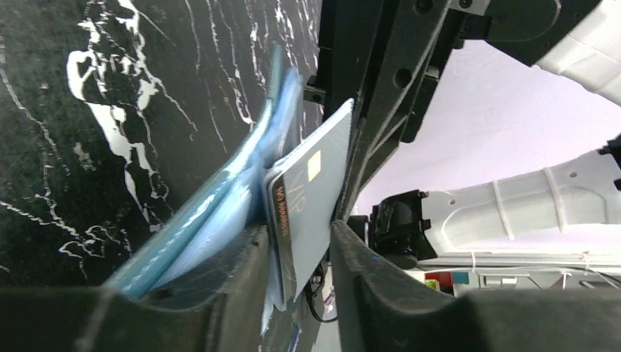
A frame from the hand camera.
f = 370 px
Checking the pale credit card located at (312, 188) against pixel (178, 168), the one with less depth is the pale credit card located at (312, 188).
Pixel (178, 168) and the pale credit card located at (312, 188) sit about 0.100 meters from each other.
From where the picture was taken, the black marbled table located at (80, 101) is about 0.147 meters away.
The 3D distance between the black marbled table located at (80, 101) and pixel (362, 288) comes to 0.138 meters.
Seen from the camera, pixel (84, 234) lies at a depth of 0.146 meters.
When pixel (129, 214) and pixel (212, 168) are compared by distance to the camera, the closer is pixel (129, 214).
